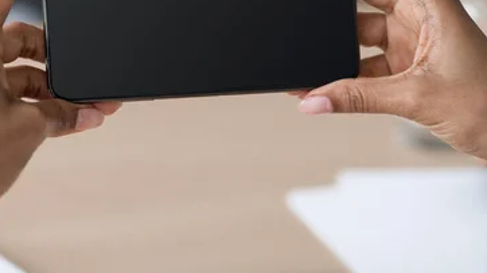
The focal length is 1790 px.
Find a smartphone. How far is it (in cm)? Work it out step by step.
Location: (198, 18)
Edges: (47, 28), (354, 10)
Apparent size = √((354 − 47)² + (28 − 10)²) = 308 px
True size ≈ 14.8 cm
Distance = focal length × true size / apparent size = 1790 × 14.8 / 308 = 86.0 cm
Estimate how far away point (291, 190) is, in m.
0.96
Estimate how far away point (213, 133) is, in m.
1.03
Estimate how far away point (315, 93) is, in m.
0.85
